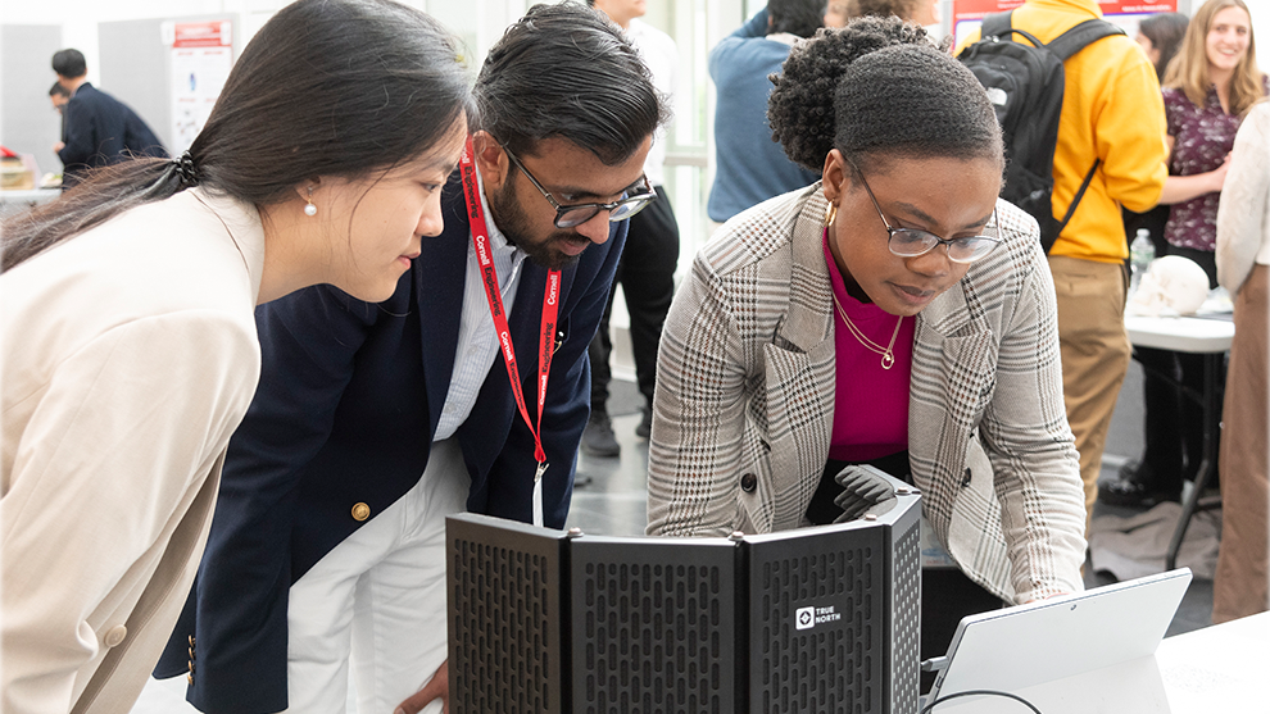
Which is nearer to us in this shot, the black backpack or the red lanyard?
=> the red lanyard
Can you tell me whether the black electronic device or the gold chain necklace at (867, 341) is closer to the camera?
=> the black electronic device
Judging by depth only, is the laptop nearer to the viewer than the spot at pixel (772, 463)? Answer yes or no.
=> yes
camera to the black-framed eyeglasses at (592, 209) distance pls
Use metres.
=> 1.63 meters
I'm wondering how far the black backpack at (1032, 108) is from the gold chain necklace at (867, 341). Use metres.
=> 1.08 meters
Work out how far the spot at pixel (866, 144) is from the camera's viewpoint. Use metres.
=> 1.61 meters
